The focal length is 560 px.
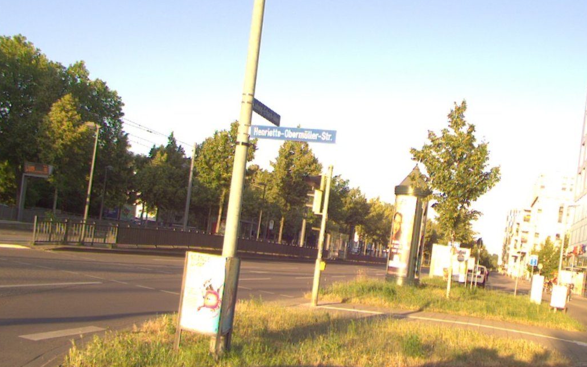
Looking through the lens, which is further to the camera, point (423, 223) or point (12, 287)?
point (423, 223)

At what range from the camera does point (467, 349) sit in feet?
27.9

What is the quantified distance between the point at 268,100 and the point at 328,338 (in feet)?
10.4

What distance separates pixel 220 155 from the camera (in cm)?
3287

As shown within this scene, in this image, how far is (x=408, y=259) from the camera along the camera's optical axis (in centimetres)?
2371

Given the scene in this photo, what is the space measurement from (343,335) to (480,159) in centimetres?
1238

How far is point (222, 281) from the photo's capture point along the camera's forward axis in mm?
6462

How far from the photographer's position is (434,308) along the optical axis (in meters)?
15.0

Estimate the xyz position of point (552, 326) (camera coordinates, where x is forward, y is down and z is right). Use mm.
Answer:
(14847, 3841, 7317)

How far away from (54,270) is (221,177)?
69.2 feet

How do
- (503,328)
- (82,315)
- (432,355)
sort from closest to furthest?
(432,355) → (82,315) → (503,328)

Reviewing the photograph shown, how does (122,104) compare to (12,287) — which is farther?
(122,104)

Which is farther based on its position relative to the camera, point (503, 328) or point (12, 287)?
point (503, 328)

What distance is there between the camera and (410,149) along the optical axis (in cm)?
2002

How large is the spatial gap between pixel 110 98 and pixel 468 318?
57260mm

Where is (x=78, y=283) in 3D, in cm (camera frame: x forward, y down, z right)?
(1157, 193, -423)

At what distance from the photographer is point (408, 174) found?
24784 mm

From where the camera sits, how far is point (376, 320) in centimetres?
1064

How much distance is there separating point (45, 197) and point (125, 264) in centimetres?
7134

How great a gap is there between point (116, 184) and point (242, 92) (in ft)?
183

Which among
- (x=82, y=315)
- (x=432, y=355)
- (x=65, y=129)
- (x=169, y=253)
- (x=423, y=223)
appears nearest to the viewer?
(x=432, y=355)

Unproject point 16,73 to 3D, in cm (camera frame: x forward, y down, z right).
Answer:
(5572, -929, -2478)

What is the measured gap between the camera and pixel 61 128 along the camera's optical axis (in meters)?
36.8
